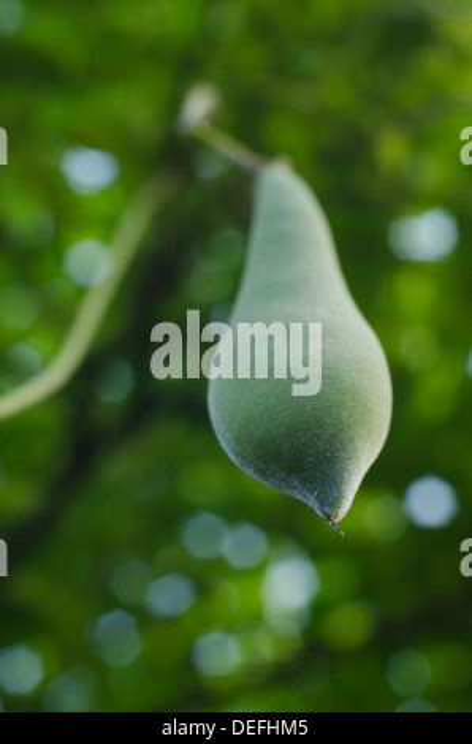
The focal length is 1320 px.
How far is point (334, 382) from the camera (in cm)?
20.9
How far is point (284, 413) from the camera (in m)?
0.21
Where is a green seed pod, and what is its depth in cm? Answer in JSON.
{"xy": [350, 360], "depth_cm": 21.3}
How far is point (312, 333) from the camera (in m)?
0.22
